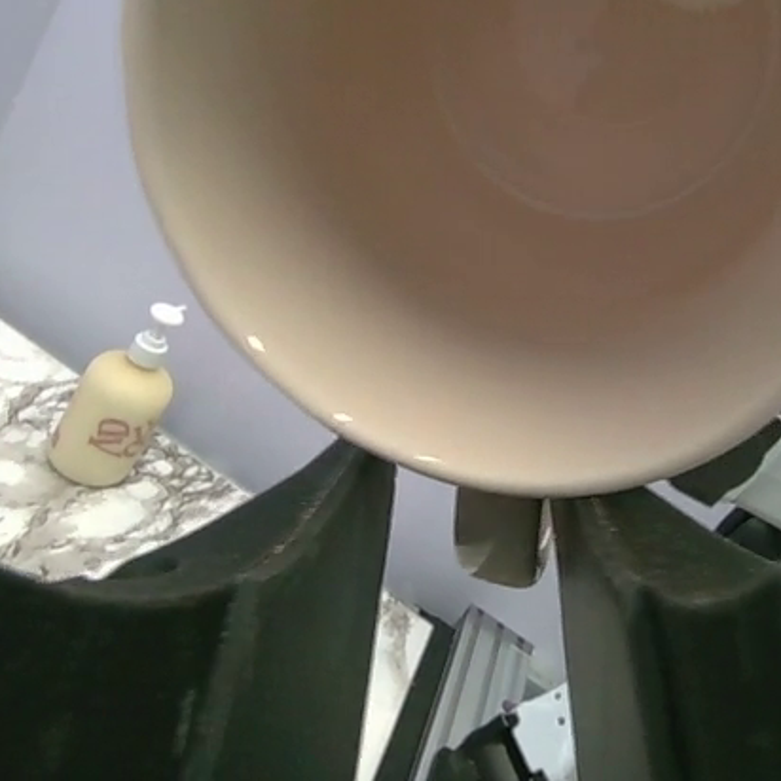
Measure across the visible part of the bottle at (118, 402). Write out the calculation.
Real size ~ 19.1 cm
Endpoints: (78, 482), (169, 305)
Size in the image = sqrt((169 - 78)**2 + (482 - 305)**2) = 199 px
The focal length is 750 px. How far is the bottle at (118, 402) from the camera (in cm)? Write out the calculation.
Depth = focal length * real size / size in the image = 750 * 19.1 / 199 = 72.0 cm
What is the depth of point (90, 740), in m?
0.05
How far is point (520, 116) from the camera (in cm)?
14.8
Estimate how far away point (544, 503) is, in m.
0.14
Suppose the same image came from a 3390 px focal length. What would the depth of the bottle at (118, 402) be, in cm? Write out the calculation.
Depth = focal length * real size / size in the image = 3390 * 19.1 / 199 = 325.4 cm
